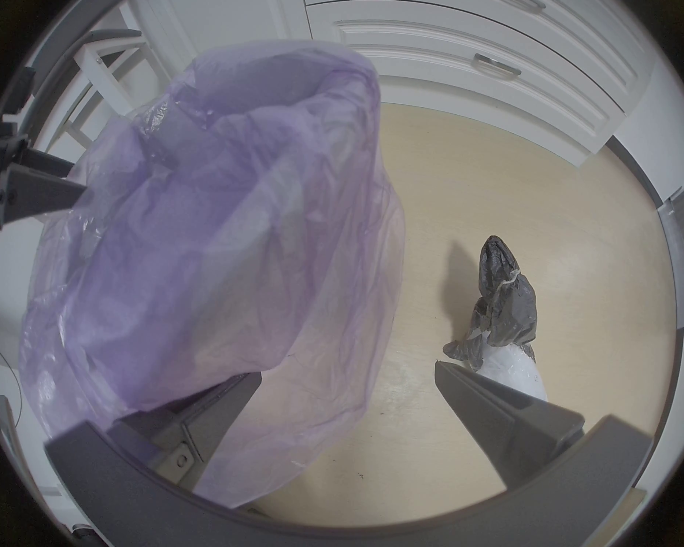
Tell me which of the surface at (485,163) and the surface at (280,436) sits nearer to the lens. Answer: surface at (280,436)
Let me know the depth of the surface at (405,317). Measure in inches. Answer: 9.9
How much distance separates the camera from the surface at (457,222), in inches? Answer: 11.0
